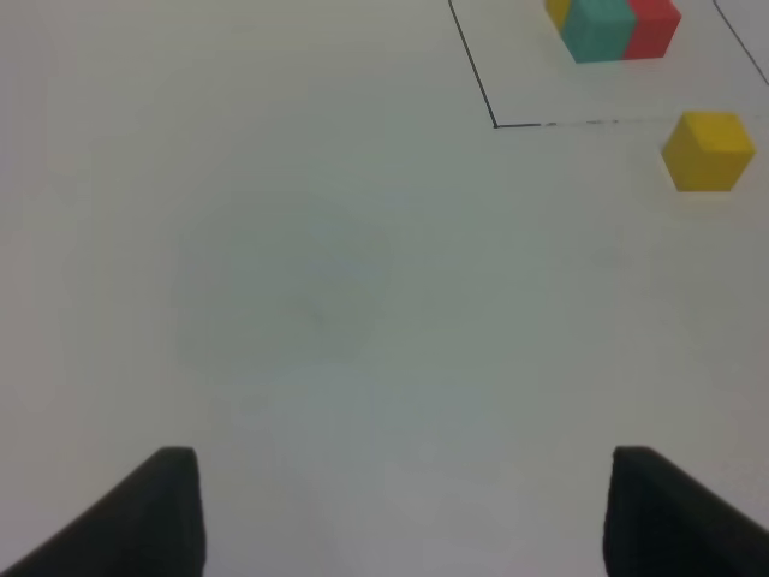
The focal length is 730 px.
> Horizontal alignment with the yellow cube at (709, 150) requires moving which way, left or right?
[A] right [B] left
A
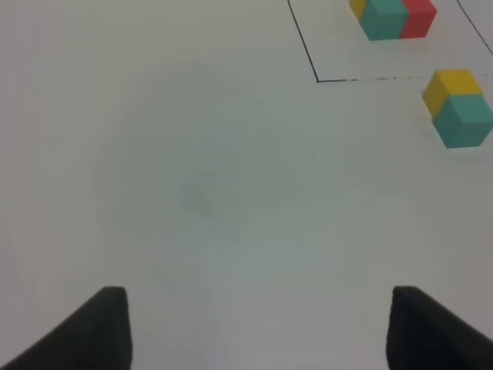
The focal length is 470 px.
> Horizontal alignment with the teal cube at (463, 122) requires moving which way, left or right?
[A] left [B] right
B
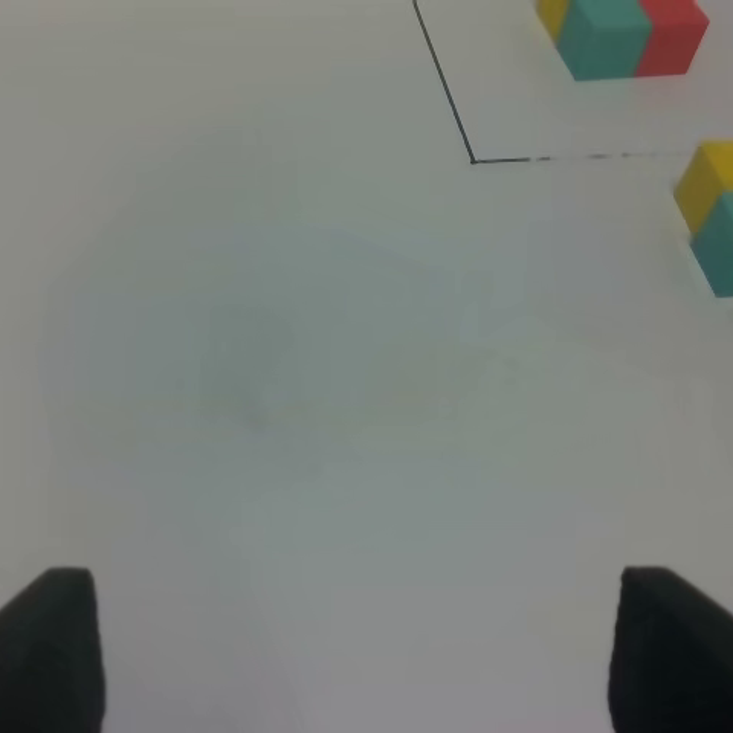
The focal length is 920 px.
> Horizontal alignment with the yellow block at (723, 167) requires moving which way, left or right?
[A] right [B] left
A
